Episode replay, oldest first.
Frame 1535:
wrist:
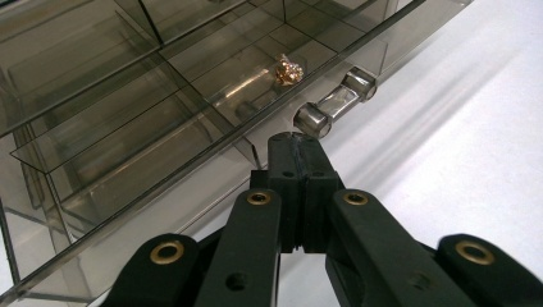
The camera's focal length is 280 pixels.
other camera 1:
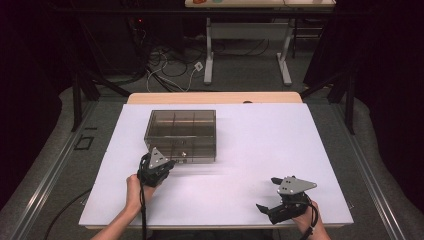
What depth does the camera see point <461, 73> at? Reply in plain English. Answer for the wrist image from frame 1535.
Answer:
17.2cm.
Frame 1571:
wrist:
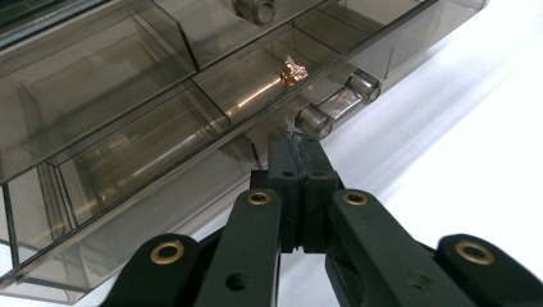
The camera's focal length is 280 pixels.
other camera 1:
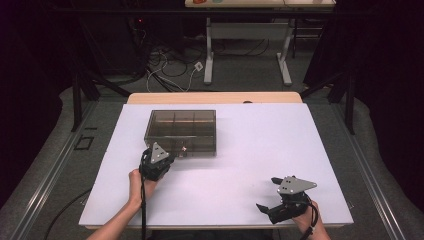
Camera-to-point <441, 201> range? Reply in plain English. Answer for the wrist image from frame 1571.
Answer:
13.0cm or so.
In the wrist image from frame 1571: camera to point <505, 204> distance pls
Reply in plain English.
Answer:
12.6cm, roughly.
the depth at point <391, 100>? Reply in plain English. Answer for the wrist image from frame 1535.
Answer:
I'd estimate 16.6cm.
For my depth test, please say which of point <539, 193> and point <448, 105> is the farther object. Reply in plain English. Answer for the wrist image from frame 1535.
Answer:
Point <448, 105> is the more distant one.
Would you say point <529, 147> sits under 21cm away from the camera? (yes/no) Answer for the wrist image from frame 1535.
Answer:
Yes.
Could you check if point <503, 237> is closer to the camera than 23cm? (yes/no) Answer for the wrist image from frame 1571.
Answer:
Yes.
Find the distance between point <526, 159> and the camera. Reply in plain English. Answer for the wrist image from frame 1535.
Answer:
The depth is 13.8cm.
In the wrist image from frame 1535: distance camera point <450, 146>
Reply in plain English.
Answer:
That's 14.6cm.
